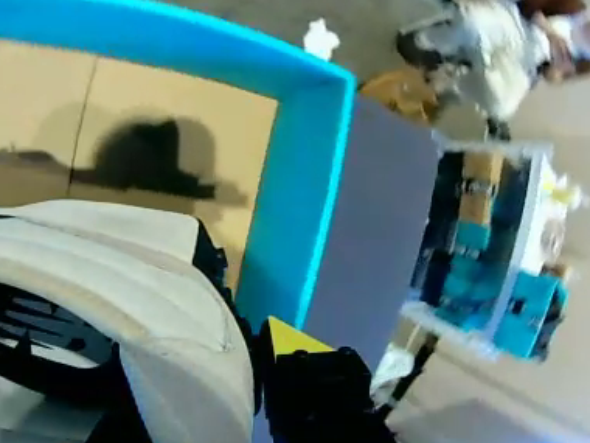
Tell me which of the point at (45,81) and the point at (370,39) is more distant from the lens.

The point at (370,39).

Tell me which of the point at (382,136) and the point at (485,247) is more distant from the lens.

The point at (485,247).

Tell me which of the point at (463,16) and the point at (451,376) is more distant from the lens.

The point at (451,376).

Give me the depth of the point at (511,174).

108.9 cm.

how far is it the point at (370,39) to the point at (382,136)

116.2 cm.

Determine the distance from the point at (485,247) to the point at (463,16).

89.4 cm.

